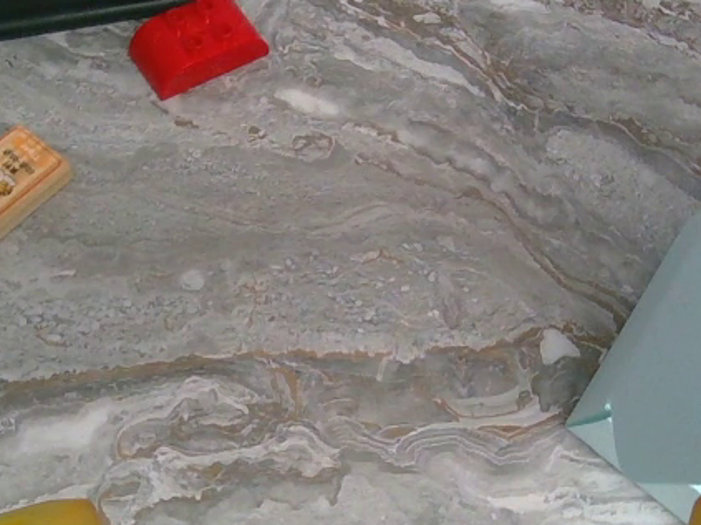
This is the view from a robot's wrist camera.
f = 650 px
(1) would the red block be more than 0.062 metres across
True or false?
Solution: false
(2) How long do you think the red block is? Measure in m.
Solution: 0.059 metres
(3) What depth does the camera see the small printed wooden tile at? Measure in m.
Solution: 0.278 metres
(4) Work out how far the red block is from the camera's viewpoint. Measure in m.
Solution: 0.315 metres
